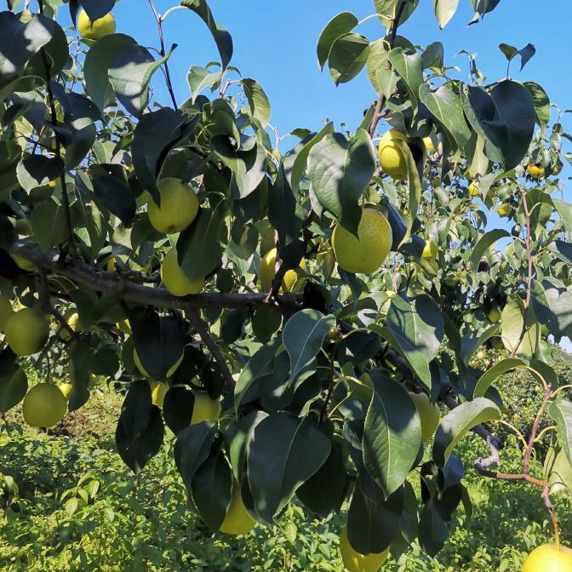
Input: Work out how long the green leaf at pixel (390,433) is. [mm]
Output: 103mm
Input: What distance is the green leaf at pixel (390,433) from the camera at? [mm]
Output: 718mm
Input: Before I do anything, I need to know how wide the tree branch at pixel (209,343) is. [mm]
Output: 12mm
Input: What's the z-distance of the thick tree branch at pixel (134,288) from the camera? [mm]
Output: 990mm
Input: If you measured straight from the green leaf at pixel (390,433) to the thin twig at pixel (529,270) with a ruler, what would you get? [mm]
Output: 248mm
